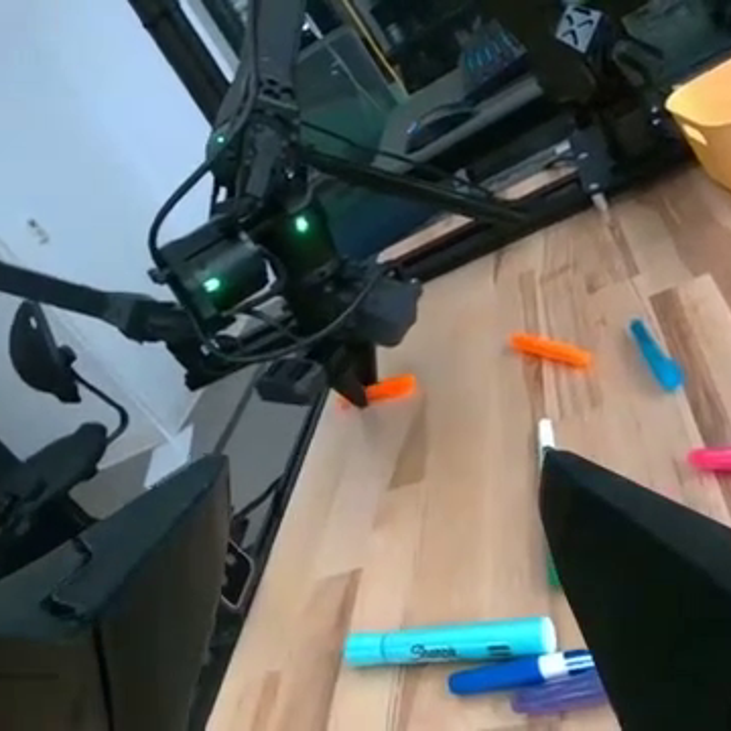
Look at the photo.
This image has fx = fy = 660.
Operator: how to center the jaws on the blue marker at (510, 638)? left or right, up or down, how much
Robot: 7.6 centimeters right; 18.1 centimeters down
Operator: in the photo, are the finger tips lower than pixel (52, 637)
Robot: no
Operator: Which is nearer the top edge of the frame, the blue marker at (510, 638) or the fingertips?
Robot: the fingertips
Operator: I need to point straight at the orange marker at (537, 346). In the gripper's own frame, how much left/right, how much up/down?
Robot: 15.3 centimeters right; 11.5 centimeters down
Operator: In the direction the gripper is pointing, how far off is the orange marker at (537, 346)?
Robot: 40.4 centimeters
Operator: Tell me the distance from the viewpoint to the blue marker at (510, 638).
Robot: 31.9 centimeters
